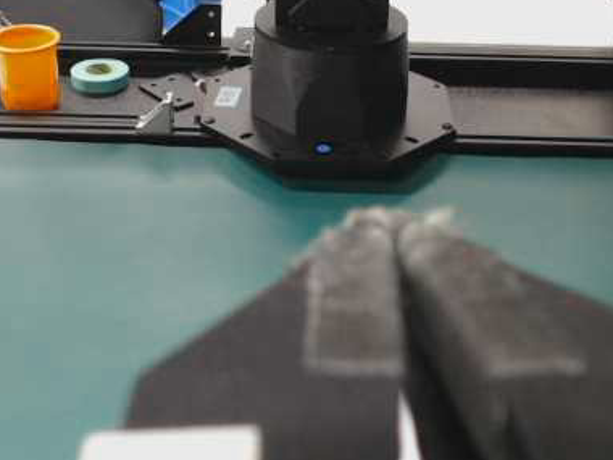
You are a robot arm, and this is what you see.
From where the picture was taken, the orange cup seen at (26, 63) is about 78.7 cm away.
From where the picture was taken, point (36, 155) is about 78.4 cm away.
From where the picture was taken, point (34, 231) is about 69.6 cm away.
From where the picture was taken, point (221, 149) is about 79.8 cm away.
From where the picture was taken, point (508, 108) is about 86.0 cm away.
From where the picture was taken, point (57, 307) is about 62.8 cm away.
